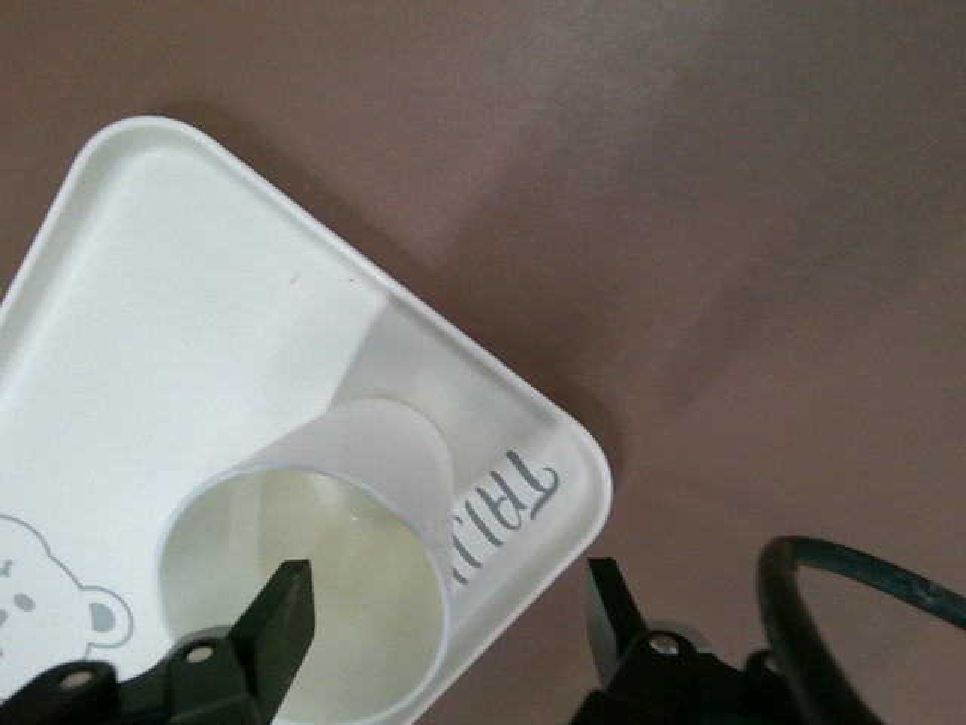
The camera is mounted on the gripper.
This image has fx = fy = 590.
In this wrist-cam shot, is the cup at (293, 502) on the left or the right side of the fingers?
left
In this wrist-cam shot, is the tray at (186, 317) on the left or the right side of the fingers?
left
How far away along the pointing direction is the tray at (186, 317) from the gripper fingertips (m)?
0.060 metres
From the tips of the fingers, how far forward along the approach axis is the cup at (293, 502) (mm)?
45 millimetres
